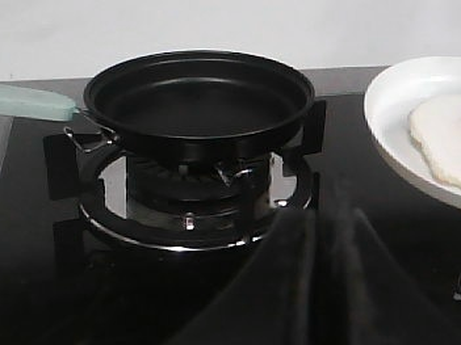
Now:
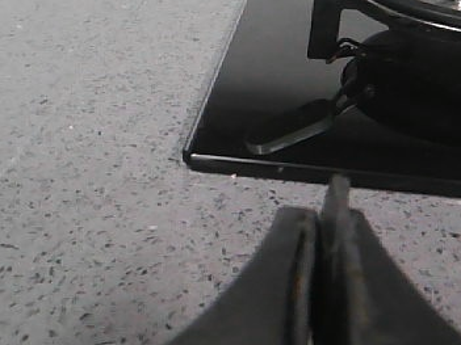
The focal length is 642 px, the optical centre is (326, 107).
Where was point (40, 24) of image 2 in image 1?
out of view
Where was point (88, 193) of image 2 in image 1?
out of view
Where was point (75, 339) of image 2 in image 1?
out of view
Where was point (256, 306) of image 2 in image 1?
on the gripper
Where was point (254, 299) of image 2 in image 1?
on the gripper
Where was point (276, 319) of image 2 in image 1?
on the gripper
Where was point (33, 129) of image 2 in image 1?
out of view
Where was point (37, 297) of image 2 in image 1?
out of view
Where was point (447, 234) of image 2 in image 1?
out of view
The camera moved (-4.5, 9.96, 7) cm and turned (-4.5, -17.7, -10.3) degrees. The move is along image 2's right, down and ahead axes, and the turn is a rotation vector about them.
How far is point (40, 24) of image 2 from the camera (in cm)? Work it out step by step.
Same point in image 1: out of view, so can't triangulate
Estimated depth ≈ 34.3 cm
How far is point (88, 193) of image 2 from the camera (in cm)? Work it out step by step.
Same point in image 1: out of view, so can't triangulate
Estimated depth ≈ 22.4 cm
